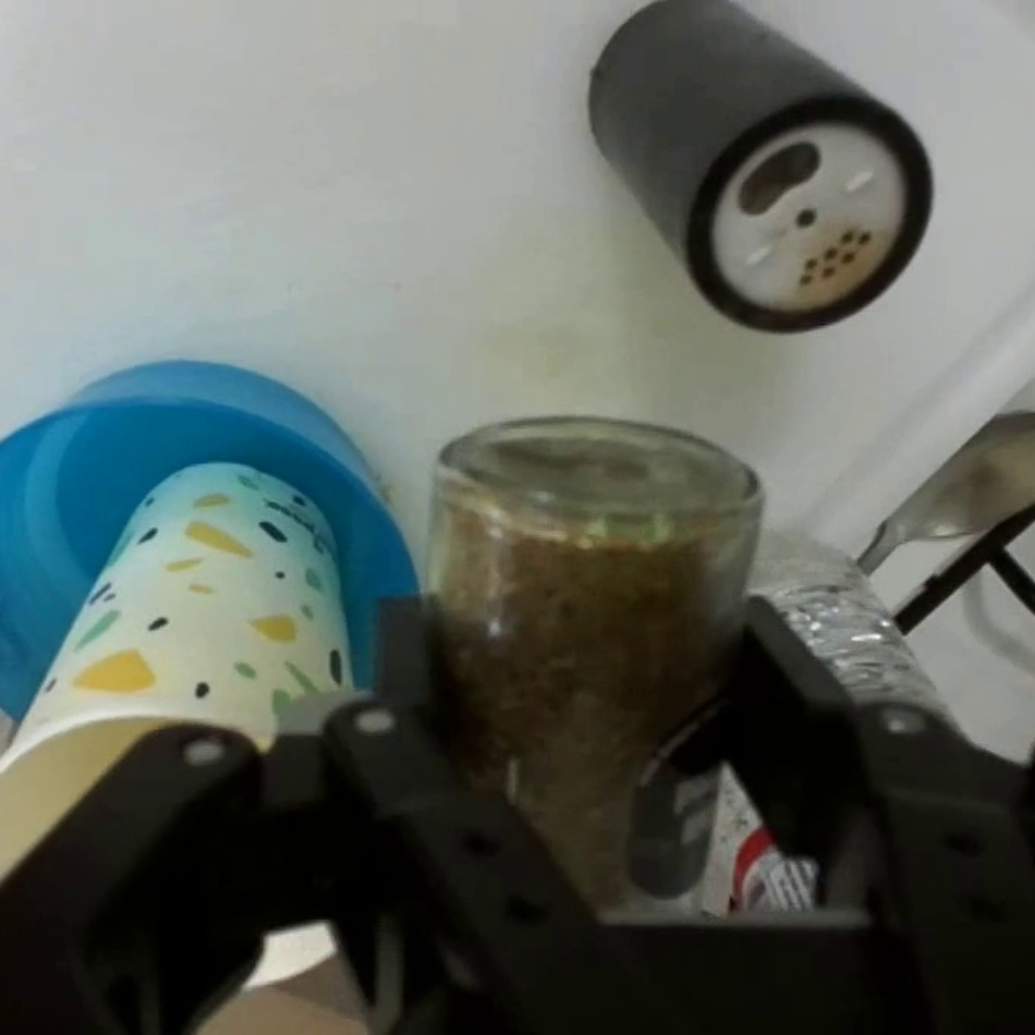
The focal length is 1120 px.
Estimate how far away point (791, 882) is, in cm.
22.4
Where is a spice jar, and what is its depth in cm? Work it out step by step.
Position in the image: (587, 610)
Opposite edges: (436, 621), (716, 686)
Apparent size = √((716 - 436)² + (686 - 621)²) = 287 px
Physical size ≈ 3.6 cm
Depth = focal length × physical size / apparent size = 1120 × 3.6 / 287 = 14.0 cm
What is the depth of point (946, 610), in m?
0.388
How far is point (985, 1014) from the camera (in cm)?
7.5
